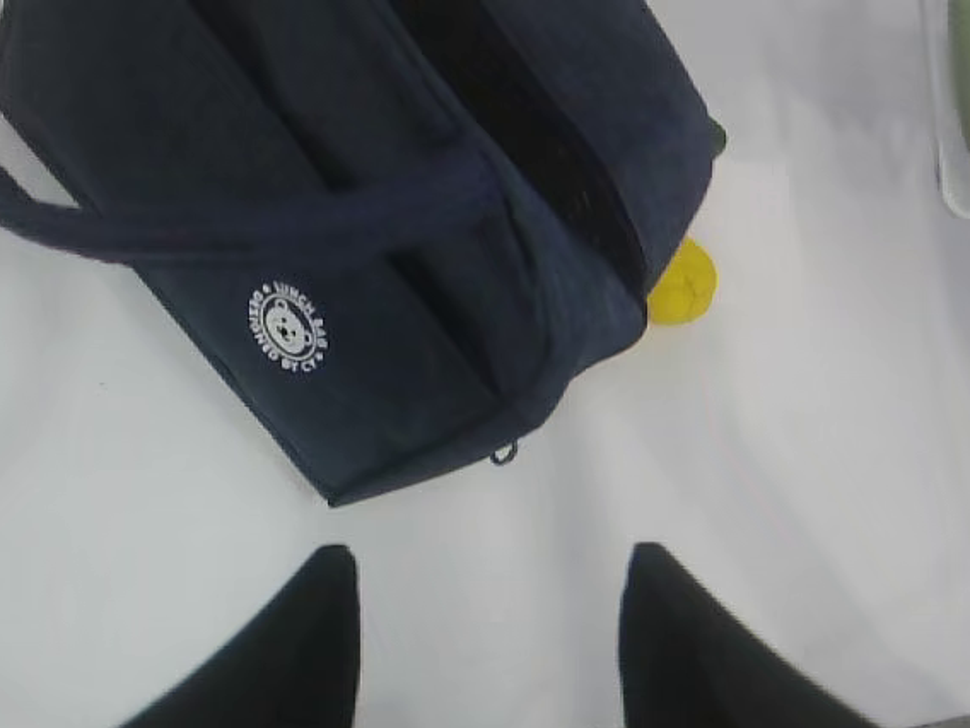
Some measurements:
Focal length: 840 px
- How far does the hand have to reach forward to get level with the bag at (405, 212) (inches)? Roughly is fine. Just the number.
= 6
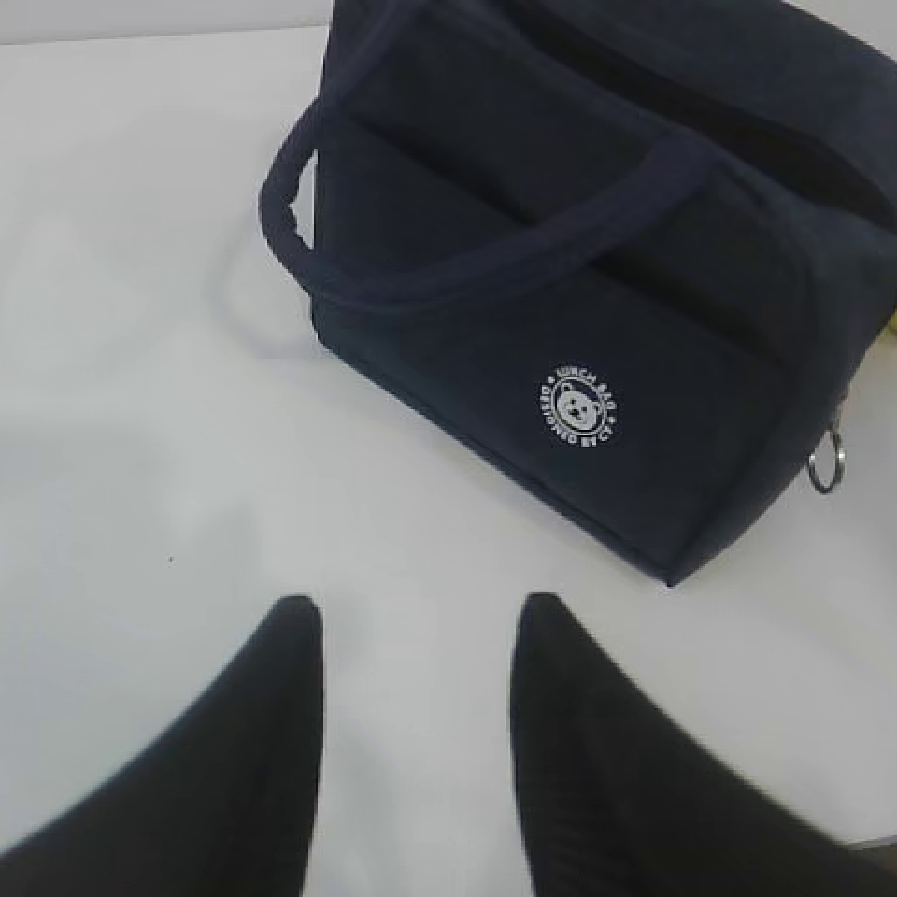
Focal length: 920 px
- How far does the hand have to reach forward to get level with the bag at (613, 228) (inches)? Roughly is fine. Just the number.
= 8
